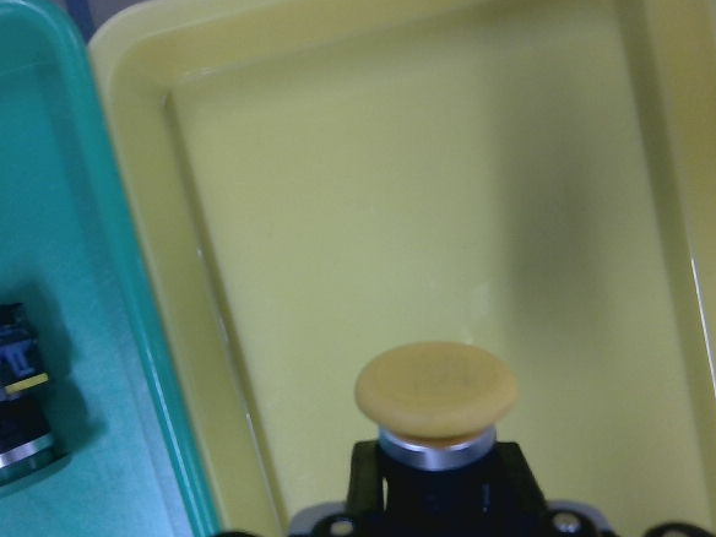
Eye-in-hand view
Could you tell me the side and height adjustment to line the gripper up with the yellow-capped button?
Left 0.3 centimeters / up 3.0 centimeters
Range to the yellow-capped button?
14.4 centimeters
